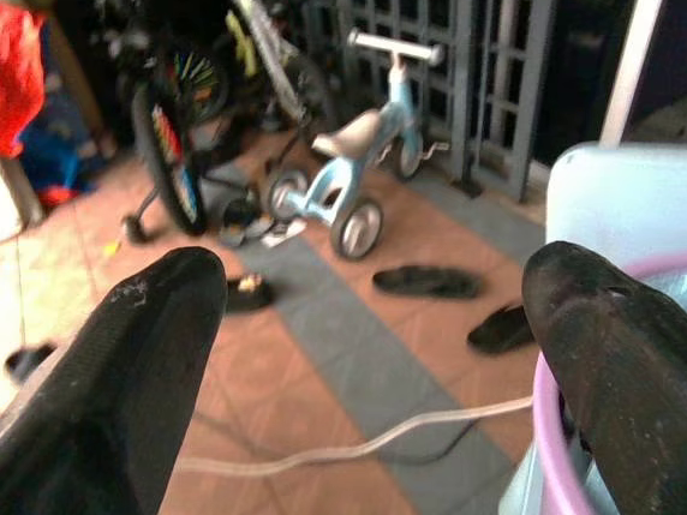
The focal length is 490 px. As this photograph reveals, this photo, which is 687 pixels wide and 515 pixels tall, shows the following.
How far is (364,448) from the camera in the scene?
895 mm

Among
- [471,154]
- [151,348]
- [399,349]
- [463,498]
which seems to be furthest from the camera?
[471,154]

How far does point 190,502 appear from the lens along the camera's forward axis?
86.4 centimetres

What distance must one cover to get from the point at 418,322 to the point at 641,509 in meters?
1.007

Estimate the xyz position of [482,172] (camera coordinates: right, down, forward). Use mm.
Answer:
(382, -235, 1330)

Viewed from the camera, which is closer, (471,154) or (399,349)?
(399,349)

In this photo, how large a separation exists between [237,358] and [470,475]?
1.707 feet

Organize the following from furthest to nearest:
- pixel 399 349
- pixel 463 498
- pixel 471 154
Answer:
1. pixel 471 154
2. pixel 399 349
3. pixel 463 498

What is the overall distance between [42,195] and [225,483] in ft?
3.655

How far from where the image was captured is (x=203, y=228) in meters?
1.333

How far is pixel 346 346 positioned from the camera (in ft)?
3.415

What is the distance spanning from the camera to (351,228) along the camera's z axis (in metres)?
1.148

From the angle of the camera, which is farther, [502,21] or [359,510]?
[502,21]

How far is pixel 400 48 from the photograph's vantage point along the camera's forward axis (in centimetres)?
119.4

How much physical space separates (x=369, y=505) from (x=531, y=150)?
872 millimetres

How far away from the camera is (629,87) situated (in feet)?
3.367

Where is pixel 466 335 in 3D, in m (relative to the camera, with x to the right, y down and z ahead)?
(0.259, 0.164, 1.024)

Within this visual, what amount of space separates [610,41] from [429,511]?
1.015 m

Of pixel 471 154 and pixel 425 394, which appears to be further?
pixel 471 154

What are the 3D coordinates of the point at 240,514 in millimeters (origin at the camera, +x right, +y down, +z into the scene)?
(-177, 442, 844)

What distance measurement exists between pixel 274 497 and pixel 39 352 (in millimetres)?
605

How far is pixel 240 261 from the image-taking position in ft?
4.124

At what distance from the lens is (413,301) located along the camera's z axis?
1.103 m
